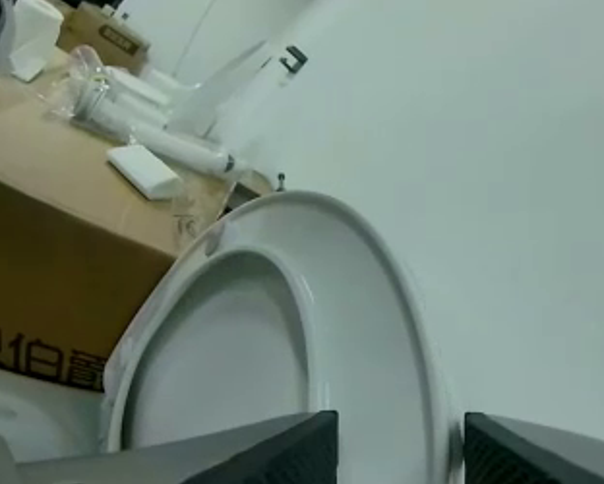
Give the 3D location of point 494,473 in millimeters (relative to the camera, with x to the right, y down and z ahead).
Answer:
(53, 71, 59)

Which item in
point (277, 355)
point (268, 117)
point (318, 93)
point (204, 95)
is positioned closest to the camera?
point (277, 355)

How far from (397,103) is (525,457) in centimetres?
68.7

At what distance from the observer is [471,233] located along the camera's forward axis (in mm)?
333

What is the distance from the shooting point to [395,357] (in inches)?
4.42

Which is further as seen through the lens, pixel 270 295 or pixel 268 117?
pixel 268 117

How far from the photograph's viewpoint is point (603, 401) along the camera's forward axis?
14.3cm

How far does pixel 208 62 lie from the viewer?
10.119ft

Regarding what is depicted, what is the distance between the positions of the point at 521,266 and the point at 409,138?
0.344 m

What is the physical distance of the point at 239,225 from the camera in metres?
0.252

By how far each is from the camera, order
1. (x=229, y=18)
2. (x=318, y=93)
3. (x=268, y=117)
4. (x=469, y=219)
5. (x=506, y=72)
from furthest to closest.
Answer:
1. (x=229, y=18)
2. (x=268, y=117)
3. (x=318, y=93)
4. (x=506, y=72)
5. (x=469, y=219)

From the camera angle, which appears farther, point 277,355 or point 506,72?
point 506,72

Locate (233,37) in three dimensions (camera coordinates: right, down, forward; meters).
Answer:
(-0.860, -2.207, 3.015)

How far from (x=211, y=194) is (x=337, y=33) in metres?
1.192

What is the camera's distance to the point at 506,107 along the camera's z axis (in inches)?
14.56

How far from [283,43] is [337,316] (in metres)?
2.669

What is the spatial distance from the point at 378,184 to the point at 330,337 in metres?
0.437

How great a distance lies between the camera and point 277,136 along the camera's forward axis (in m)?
1.097

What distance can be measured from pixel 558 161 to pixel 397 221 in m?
0.252

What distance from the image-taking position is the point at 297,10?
2.964 meters

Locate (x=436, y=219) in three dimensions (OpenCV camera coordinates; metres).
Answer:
(0.190, -0.035, 0.388)

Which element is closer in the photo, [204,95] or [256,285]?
[256,285]

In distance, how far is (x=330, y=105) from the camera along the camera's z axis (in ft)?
2.900
